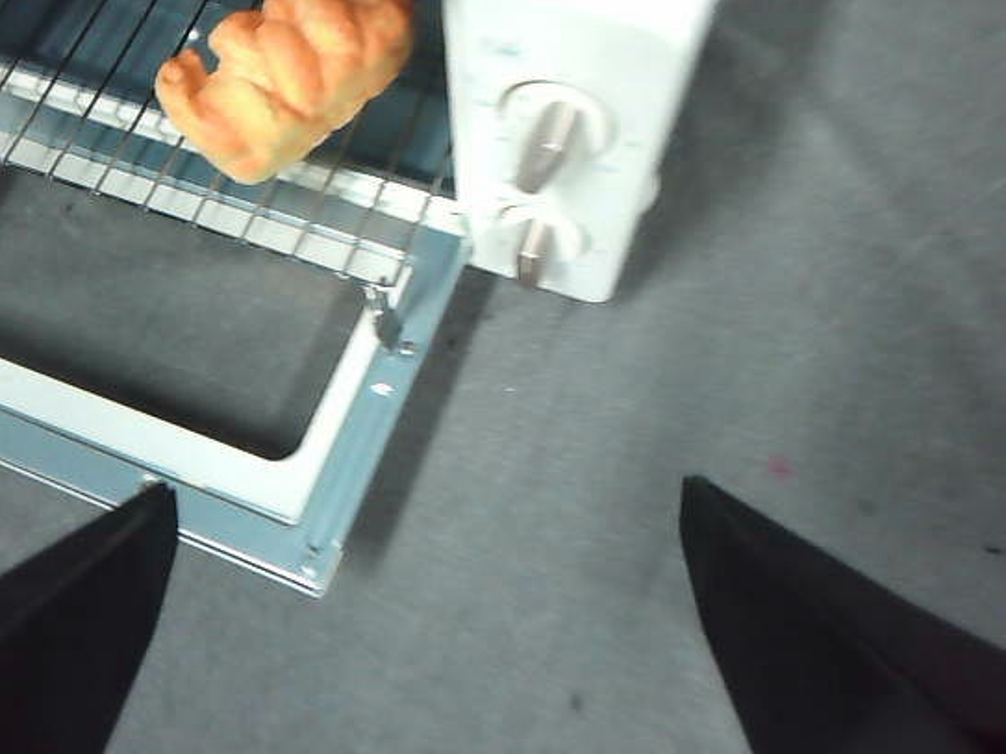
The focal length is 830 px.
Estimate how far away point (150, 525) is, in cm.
11.2
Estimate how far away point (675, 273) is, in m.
0.406
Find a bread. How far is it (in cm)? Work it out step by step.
Location: (325, 45)
Opposite edges: (257, 11), (340, 125)
Size in the image = √((340 - 257)² + (125 - 11)²) = 141 px
Actual size ≈ 5.4 cm
Depth = focal length × actual size / size in the image = 830 × 5.4 / 141 = 31.8 cm
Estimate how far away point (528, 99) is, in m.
0.256
